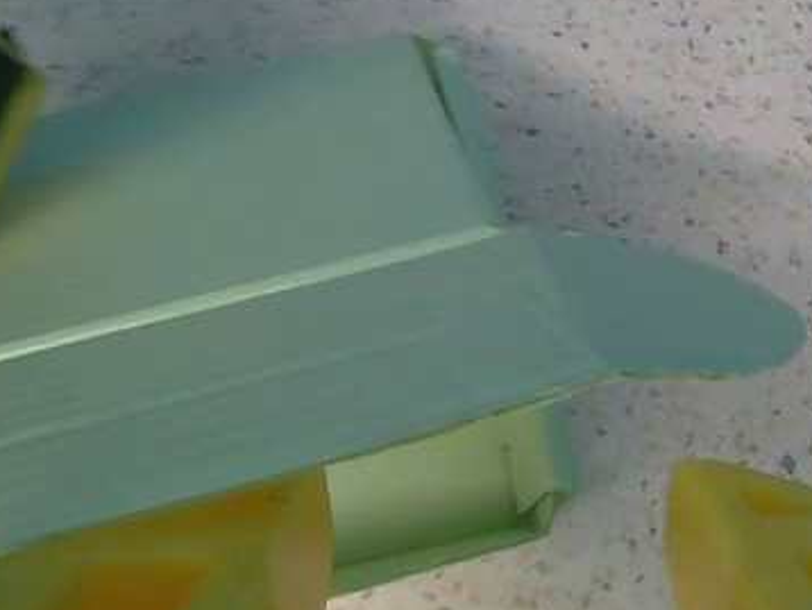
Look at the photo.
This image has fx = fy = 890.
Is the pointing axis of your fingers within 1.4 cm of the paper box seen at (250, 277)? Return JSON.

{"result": false}

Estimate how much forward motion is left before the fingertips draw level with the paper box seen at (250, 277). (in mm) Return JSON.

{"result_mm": 28}

